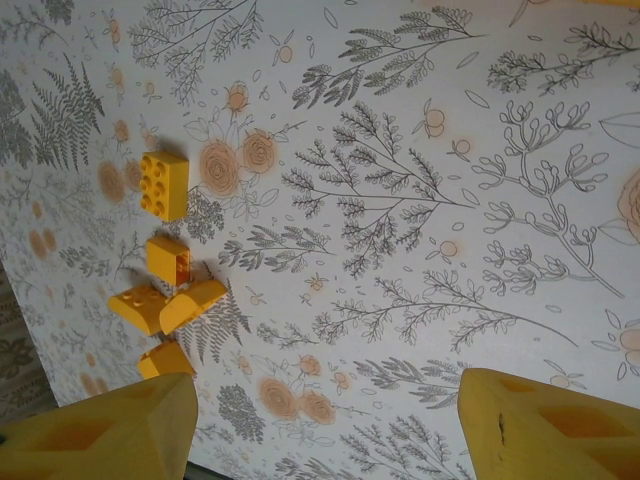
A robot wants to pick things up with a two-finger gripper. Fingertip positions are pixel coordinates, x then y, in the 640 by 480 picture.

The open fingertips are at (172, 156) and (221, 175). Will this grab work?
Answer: No

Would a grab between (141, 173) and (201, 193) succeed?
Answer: Yes

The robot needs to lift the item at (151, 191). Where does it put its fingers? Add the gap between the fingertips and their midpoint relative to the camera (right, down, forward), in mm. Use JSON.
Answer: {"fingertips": [[168, 230], [170, 133]], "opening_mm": 83, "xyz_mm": [-124, -44, 315]}

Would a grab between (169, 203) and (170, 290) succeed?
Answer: No

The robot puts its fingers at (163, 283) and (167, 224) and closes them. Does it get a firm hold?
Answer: Yes

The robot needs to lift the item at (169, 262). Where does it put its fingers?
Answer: [[141, 250], [202, 248]]

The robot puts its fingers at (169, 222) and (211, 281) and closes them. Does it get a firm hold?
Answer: No

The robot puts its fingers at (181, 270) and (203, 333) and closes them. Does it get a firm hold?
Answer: Yes

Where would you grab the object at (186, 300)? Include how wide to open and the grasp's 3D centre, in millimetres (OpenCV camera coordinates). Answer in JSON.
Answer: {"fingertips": [[182, 276], [211, 320]], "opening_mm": 45, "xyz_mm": [-108, 51, 335]}

